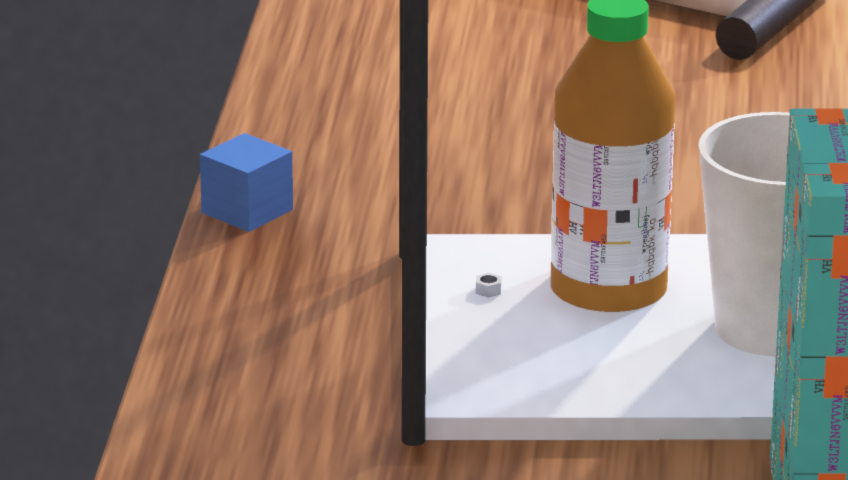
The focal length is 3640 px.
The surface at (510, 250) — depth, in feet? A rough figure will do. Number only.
6
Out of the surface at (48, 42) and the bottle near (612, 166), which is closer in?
bottle near (612, 166)
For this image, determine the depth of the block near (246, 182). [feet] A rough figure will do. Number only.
6
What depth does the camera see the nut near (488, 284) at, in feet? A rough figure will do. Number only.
6
